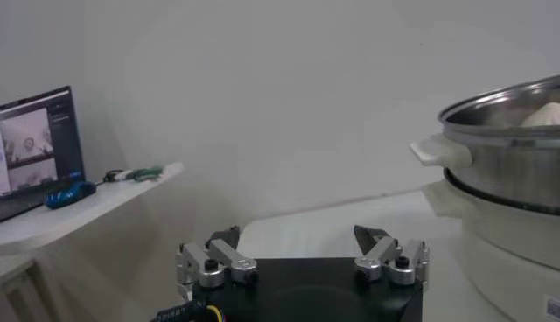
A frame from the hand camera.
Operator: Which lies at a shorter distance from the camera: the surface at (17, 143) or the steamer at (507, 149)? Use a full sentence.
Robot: Looking at the surface at (17, 143) and the steamer at (507, 149), what sits nearer the lens is the steamer at (507, 149).
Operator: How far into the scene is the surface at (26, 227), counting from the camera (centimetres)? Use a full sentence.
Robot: From where the picture was taken, the surface at (26, 227) is about 39.9 cm away.
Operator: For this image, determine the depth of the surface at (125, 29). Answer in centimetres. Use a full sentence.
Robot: From the viewpoint of this photo, the surface at (125, 29) is 69.8 cm away.
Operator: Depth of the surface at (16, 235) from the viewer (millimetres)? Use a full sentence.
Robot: The surface at (16, 235) has a depth from the camera of 366 mm.
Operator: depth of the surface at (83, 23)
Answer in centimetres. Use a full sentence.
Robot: The surface at (83, 23) has a depth from the camera of 71.0 cm.
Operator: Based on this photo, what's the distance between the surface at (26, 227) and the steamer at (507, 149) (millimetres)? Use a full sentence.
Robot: The vector from the surface at (26, 227) to the steamer at (507, 149) has a length of 580 mm.
